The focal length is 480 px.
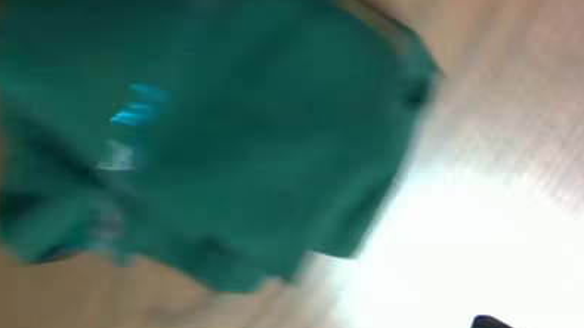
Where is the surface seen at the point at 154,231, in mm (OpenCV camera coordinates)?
(-61, 30, 206)

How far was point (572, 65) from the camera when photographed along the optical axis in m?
0.225

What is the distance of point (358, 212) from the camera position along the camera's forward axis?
0.745 feet

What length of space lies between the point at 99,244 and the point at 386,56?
0.492 feet

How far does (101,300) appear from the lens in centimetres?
25.0

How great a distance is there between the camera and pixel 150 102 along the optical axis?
18.8 cm

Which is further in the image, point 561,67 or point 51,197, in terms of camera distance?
point 561,67

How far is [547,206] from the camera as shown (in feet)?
0.800

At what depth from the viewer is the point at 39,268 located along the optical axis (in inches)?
9.57

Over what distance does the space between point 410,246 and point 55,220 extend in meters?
0.168

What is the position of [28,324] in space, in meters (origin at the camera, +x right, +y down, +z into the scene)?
(-0.150, 0.092, 0.253)

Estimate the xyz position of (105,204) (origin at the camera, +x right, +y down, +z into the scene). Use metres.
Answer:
(-0.080, 0.017, 0.196)

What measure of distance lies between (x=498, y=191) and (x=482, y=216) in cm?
1.4

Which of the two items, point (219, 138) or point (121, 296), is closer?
point (219, 138)

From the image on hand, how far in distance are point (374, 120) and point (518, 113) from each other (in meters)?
0.068

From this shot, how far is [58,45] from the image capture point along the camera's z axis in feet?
0.580

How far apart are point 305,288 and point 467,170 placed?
0.322ft

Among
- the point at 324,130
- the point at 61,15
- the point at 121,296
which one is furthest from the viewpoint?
the point at 121,296

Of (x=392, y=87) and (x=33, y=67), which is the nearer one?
(x=33, y=67)

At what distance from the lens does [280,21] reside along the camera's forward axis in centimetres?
19.6

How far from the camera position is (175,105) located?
0.624ft

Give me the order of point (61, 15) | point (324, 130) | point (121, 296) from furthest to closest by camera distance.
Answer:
point (121, 296) → point (324, 130) → point (61, 15)
